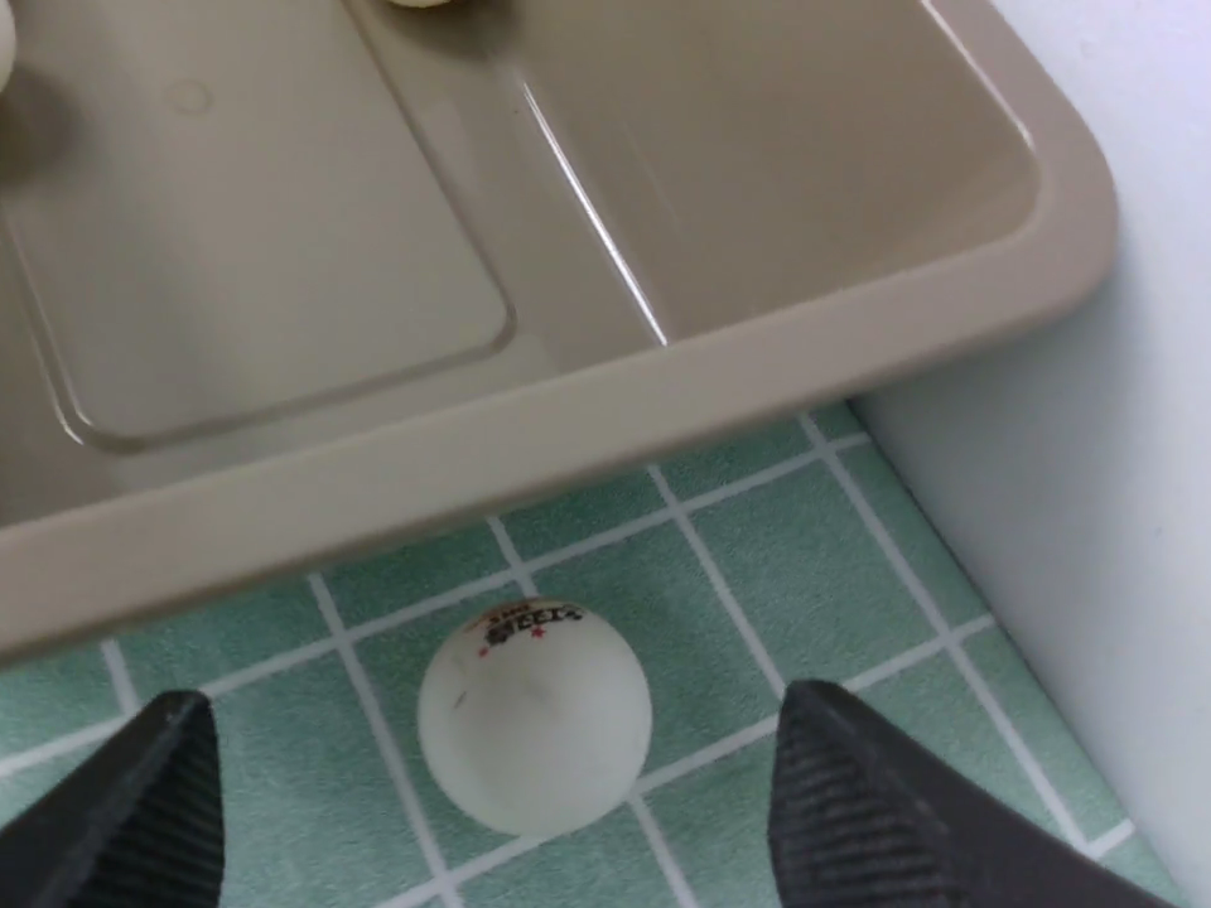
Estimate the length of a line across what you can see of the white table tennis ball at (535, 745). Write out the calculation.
True size ~ 3.8 cm
Opposite edges: (535, 600), (535, 834)
Size in the image = 834 - 600 = 234 px
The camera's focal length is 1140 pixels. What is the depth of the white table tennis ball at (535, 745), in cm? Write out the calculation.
Distance from the camera = focal length * true size / size in the image = 1140 * 3.8 / 234 = 18.5 cm
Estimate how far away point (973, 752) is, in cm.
22.6
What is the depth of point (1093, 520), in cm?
22.4
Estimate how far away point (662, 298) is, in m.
0.262
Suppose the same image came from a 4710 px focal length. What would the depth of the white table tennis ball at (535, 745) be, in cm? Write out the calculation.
Distance from the camera = focal length * true size / size in the image = 4710 * 3.8 / 234 = 76.5 cm
